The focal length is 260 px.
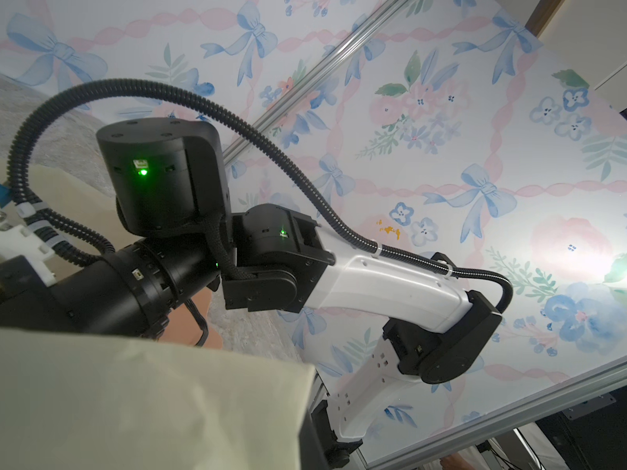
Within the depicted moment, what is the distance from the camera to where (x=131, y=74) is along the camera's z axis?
54.2 cm

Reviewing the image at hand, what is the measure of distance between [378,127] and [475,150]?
262 mm

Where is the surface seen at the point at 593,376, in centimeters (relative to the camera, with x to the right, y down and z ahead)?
(63.4, 30.3, 66.0)

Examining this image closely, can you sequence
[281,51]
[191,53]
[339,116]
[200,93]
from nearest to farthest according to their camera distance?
1. [191,53]
2. [200,93]
3. [281,51]
4. [339,116]

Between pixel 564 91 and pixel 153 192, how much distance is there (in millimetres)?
933

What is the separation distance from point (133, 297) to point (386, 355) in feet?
1.079

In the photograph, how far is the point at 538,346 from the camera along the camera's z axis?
693 mm

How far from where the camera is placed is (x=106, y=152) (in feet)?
0.476

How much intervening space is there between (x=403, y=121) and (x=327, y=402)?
717 mm

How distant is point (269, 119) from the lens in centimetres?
89.4

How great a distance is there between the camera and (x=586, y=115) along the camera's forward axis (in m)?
0.687

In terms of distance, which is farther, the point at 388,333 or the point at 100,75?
the point at 100,75

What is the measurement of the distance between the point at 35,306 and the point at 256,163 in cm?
85.9

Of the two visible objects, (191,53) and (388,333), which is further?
(191,53)

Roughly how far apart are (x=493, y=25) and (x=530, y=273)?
61.3cm

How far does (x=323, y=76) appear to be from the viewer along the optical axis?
2.851 feet

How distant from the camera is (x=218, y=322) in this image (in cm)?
53.4

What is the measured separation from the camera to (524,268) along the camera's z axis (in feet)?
2.303

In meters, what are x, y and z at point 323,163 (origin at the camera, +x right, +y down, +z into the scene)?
(0.027, -0.212, 0.861)

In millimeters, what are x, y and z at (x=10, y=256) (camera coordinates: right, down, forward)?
(-181, 12, 138)

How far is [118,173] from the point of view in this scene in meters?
0.148

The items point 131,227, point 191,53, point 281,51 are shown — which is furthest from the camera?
point 281,51
